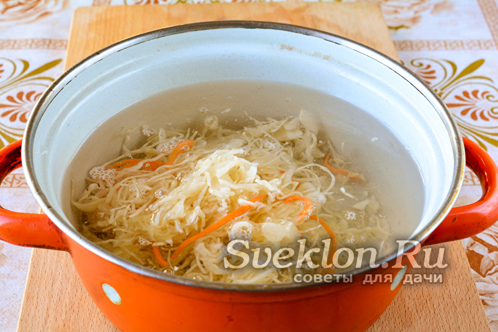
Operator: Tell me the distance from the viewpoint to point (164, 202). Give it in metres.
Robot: 0.387
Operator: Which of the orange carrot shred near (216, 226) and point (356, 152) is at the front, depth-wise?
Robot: orange carrot shred near (216, 226)
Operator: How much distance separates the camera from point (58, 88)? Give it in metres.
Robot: 0.378
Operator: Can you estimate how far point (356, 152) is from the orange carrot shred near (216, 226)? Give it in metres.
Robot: 0.111
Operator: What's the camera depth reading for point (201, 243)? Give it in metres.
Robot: 0.370
